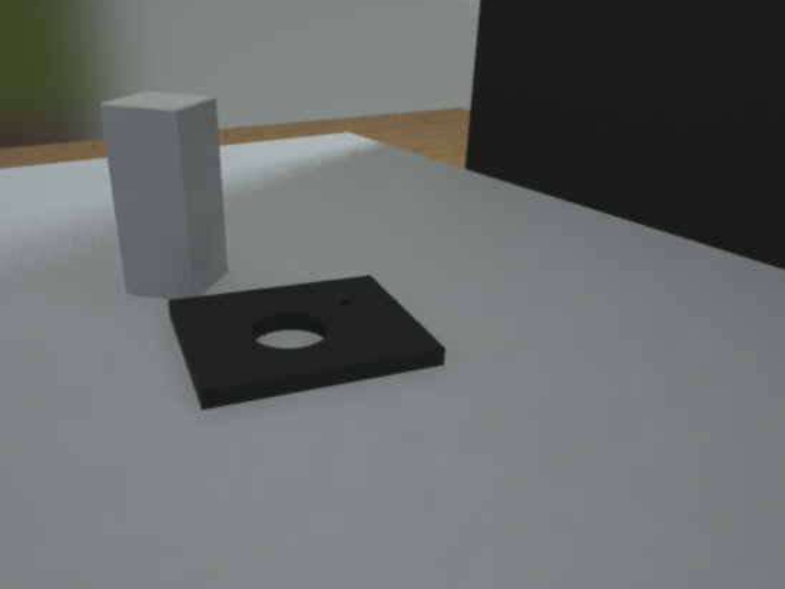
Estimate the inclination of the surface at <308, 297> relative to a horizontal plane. 0°.
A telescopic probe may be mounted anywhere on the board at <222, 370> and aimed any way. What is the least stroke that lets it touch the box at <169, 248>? 12 millimetres.
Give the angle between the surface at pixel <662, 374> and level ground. 0°.
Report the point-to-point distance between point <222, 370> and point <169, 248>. 98 millimetres.
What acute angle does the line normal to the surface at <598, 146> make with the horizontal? 0°.
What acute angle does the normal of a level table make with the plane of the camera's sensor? 24°.
